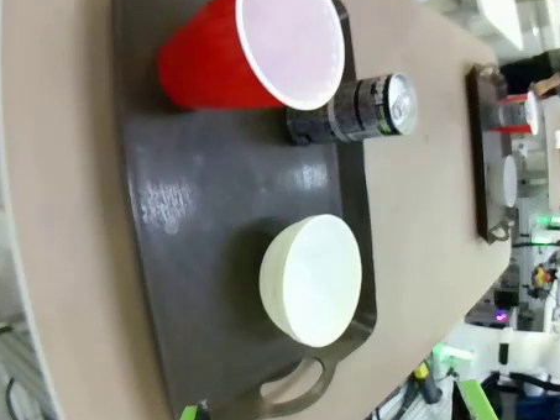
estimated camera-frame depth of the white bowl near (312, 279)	36.3 centimeters
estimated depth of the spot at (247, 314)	38.1 centimeters
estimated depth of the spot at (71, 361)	25.9 centimeters
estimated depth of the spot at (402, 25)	62.7 centimeters
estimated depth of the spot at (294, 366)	42.5 centimeters
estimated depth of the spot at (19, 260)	23.9 centimeters
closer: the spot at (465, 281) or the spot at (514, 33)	the spot at (465, 281)
